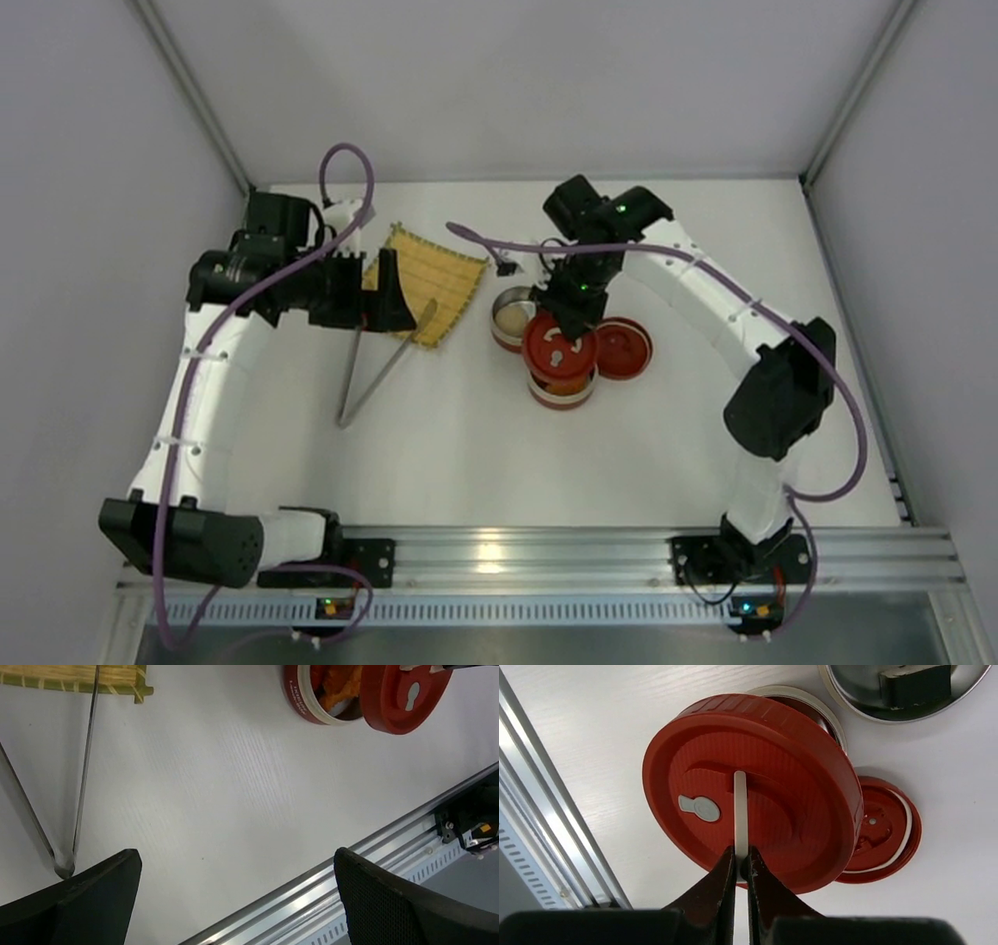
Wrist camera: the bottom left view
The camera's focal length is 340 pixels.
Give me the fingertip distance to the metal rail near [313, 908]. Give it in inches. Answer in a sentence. The gap between the jaw tips and the metal rail near [313, 908] is about 15.3 inches.
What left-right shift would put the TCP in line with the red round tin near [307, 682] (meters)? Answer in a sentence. Measured left/right from the fingertips, the red round tin near [307, 682] sits 0.077 meters right.
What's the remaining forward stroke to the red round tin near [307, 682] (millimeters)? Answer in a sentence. Along the gripper's pointing direction, the red round tin near [307, 682] lies ahead of the fingertips by 259 millimeters.
